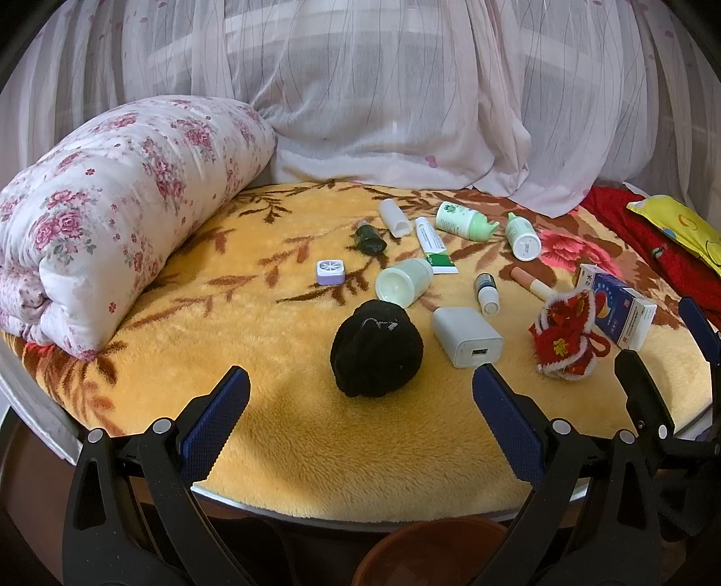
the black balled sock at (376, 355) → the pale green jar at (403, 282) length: 12cm
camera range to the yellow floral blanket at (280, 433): 15cm
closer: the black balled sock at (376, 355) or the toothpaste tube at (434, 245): the black balled sock
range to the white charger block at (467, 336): 18cm
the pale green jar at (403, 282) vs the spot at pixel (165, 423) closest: the spot at pixel (165, 423)
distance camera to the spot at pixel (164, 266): 34cm
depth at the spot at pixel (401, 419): 15cm
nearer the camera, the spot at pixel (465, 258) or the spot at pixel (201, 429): the spot at pixel (201, 429)
